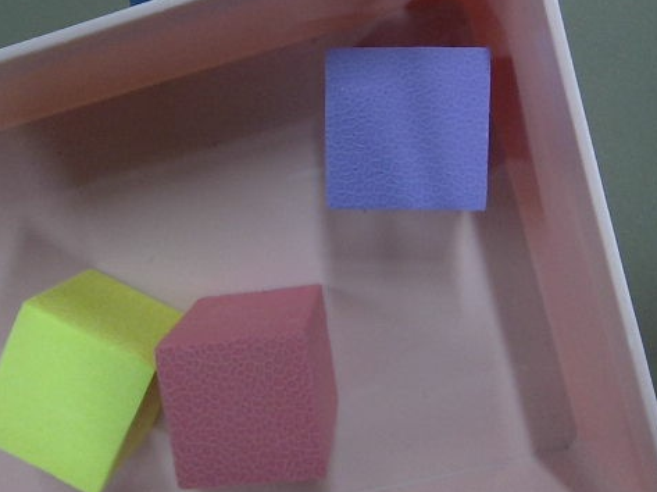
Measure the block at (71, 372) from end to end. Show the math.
True span ≈ 7.1 cm
Edge pixels: (8, 341), (156, 414)
Span in the image = √((156 - 8)² + (414 - 341)²) = 165 px
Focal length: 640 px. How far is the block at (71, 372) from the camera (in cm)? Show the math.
Depth = focal length · true span / span in the image = 640 · 7.1 / 165 = 27.5 cm
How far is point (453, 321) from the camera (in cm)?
30.7
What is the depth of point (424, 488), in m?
0.315
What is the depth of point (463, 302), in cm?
30.5
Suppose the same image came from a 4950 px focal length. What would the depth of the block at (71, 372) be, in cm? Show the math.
Depth = focal length · true span / span in the image = 4950 · 7.1 / 165 = 213.0 cm
